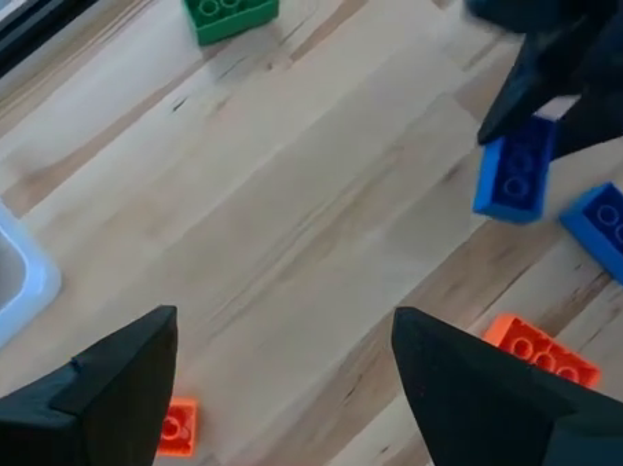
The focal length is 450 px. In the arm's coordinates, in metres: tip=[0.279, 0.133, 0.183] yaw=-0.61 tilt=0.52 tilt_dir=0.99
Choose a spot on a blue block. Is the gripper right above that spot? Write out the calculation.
Blue block: at (609, 226)
Spot straight below the gripper: (275, 330)
Offset right in the image ≈ 0.221 m
Offset up in the image ≈ 0.066 m
Image right, in the arm's axes = (cos(yaw), sin(yaw)) = (cos(-0.61), sin(-0.61)) = (0.820, -0.573)
Image up, in the arm's axes = (-sin(yaw), cos(yaw)) = (0.573, 0.820)
Move = offset right * image right + offset up * image up = 0.221 * (0.820, -0.573) + 0.066 * (0.573, 0.820) = (0.219, -0.073) m
New position = tip + move = (0.279, 0.133) + (0.219, -0.073) = (0.498, 0.060) m
Distance to move = sqrt(0.219^2 + (-0.073)^2) = 0.231 m
Lined up (within 0.02 m)? 0.231 >= 0.02, so no
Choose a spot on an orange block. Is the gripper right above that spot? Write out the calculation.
Orange block: at (512, 334)
Spot straight below the gripper: (275, 330)
Offset right in the image ≈ 0.150 m
Offset up in the image ≈ -0.004 m
Image right, in the arm's axes = (cos(yaw), sin(yaw)) = (cos(-0.61), sin(-0.61)) = (0.820, -0.573)
Image up, in the arm's axes = (-sin(yaw), cos(yaw)) = (0.573, 0.820)
Move = offset right * image right + offset up * image up = 0.150 * (0.820, -0.573) + (-0.004) * (0.573, 0.820) = (0.121, -0.089) m
New position = tip + move = (0.279, 0.133) + (0.121, -0.089) = (0.400, 0.044) m
Distance to move = sqrt(0.121^2 + (-0.089)^2) = 0.150 m
Lined up (within 0.02 m)? 0.150 >= 0.02, so no
